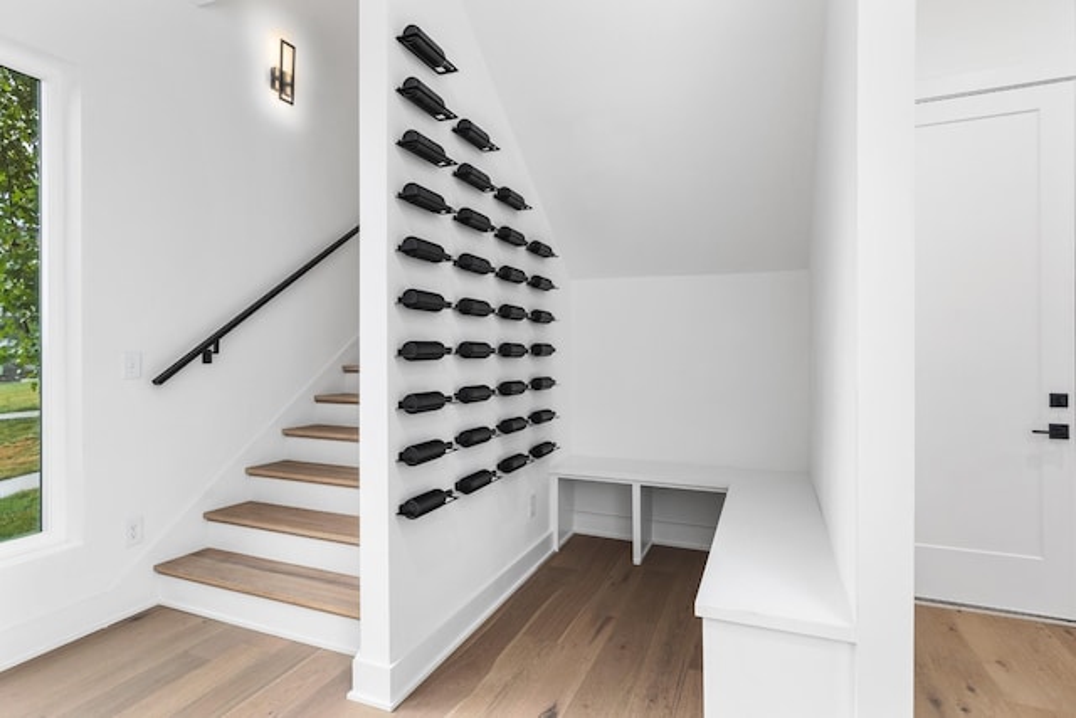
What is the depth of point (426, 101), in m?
1.966
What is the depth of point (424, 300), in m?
1.948
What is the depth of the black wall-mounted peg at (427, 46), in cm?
198.0
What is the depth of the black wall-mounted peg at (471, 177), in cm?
230.9
